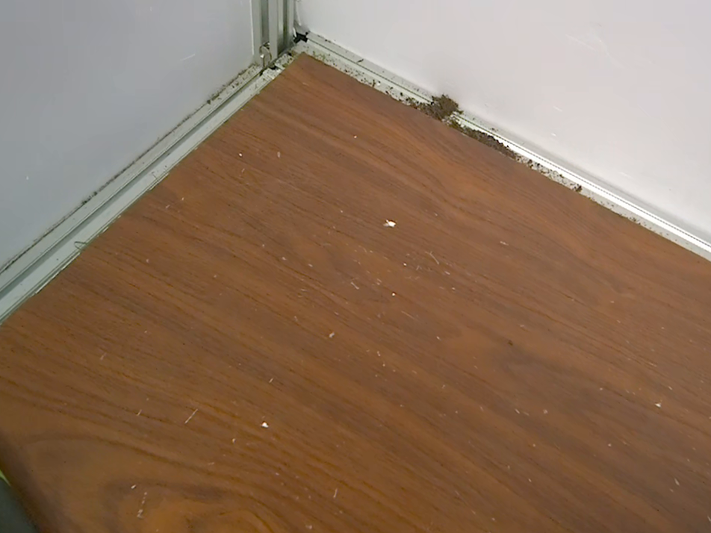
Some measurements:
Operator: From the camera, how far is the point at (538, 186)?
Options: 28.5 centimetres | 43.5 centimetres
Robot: 43.5 centimetres
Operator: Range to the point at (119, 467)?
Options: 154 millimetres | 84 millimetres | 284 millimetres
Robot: 284 millimetres
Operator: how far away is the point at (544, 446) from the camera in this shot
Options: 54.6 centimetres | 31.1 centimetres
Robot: 31.1 centimetres
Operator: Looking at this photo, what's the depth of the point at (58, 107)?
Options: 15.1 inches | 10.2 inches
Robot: 15.1 inches
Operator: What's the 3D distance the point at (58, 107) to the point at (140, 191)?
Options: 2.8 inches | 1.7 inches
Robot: 2.8 inches
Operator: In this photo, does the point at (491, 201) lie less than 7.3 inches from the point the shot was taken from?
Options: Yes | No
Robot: No
